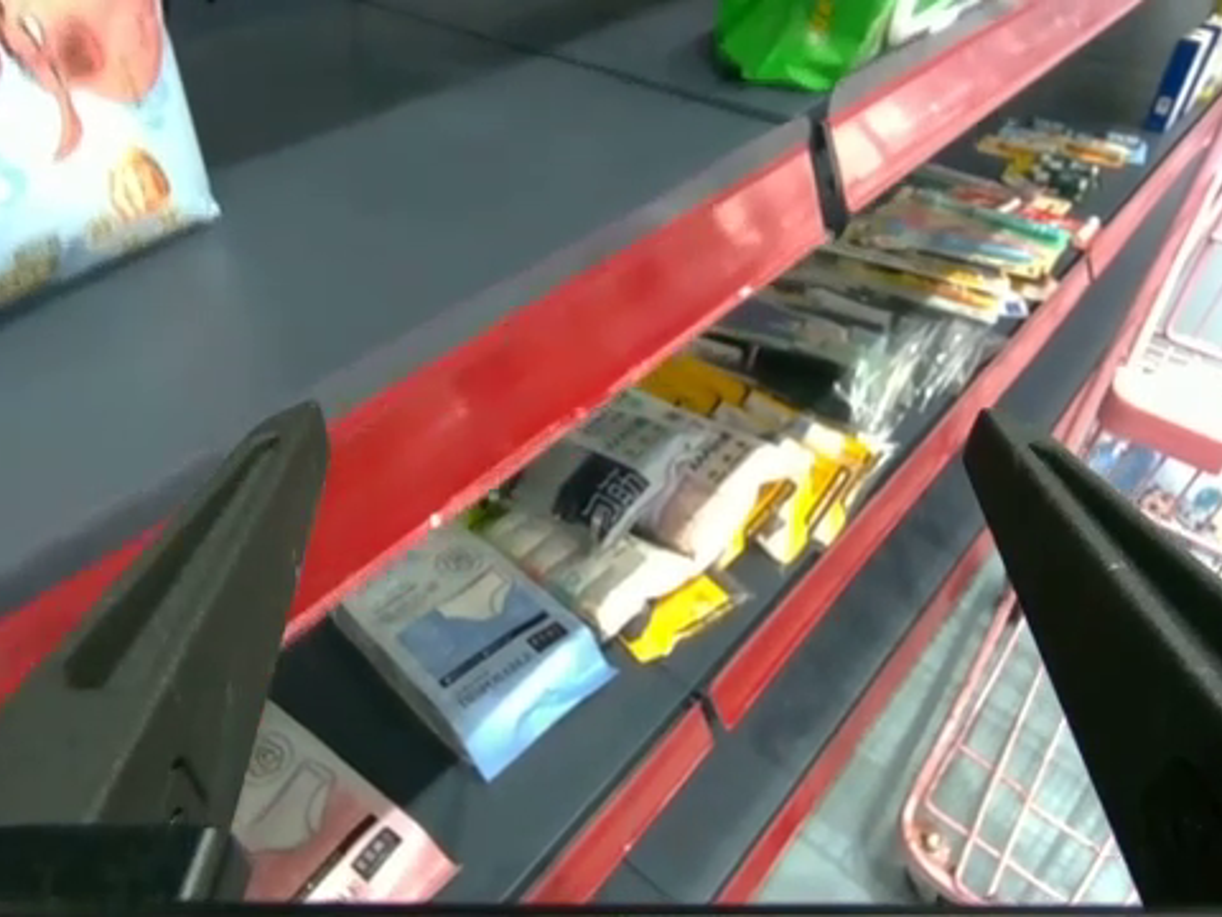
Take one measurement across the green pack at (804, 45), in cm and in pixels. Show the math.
Real span ~ 6.6 cm
Edges: (719, 45), (882, 45)
Span in pixels = 882 - 719 = 163 px
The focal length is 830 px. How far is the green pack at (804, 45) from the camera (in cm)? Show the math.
Distance = focal length * real span / span in pixels = 830 * 6.6 / 163 = 33.6 cm
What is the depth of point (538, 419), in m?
0.24
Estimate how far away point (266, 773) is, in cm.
50.3
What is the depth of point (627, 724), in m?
0.58
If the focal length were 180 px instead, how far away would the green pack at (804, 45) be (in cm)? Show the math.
Distance = focal length * real span / span in pixels = 180 * 6.6 / 163 = 7.3 cm
